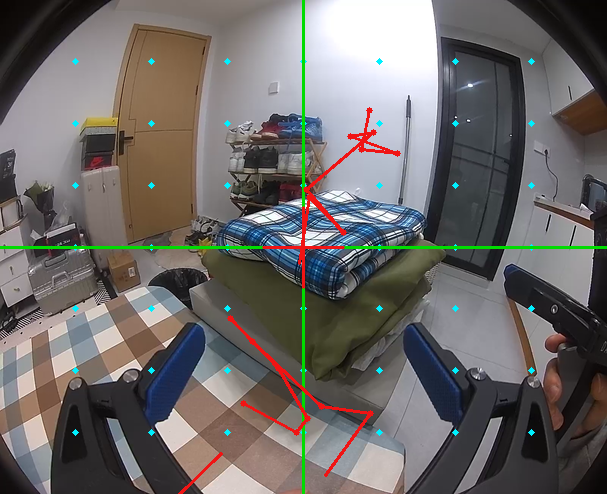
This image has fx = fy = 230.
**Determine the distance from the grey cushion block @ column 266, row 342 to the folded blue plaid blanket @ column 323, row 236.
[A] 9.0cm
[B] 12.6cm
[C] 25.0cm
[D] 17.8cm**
[D]

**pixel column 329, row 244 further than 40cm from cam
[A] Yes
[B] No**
[B]

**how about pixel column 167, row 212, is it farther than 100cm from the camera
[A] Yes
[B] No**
[A]

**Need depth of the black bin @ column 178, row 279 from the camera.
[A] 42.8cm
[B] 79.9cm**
[B]

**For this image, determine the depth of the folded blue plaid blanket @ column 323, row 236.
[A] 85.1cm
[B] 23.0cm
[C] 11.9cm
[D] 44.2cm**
[B]

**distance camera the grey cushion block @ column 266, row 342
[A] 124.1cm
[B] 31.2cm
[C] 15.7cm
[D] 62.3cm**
[B]

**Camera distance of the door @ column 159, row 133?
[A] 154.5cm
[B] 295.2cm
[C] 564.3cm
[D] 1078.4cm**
[A]

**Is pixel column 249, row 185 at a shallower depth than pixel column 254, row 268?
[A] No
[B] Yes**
[A]

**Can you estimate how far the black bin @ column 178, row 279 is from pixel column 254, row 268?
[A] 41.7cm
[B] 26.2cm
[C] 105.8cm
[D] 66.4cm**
[D]

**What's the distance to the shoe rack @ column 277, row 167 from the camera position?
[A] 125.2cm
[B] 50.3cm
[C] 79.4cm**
[A]

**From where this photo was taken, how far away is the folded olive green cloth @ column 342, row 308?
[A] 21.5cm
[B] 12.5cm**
[A]

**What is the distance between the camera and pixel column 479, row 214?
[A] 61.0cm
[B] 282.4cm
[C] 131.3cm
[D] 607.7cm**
[C]

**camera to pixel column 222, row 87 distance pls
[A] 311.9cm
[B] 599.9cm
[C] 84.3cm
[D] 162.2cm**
[D]

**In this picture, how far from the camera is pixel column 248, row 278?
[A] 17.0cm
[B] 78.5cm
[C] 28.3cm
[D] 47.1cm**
[C]

